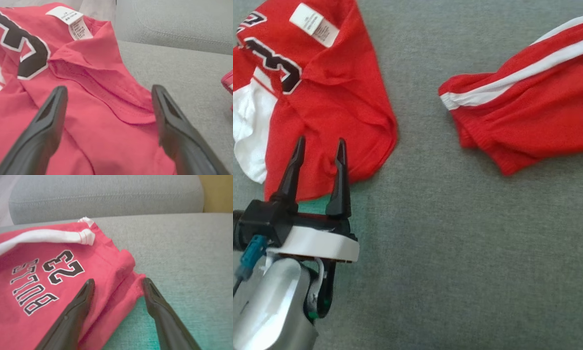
**Guess how far the point at column 169, row 8 is from the lens. Roughly is fine.**
60cm

**Roughly how much farther back than the point at column 56, row 114 is the point at column 144, row 95? Roughly is fine.**
11cm

**Given 20cm, is the point at column 152, row 19 nearer the camera than that?**
No

**which of the point at column 159, row 152 and the grey cushion at column 189, row 9 does the camera see from farther away**
The grey cushion at column 189, row 9

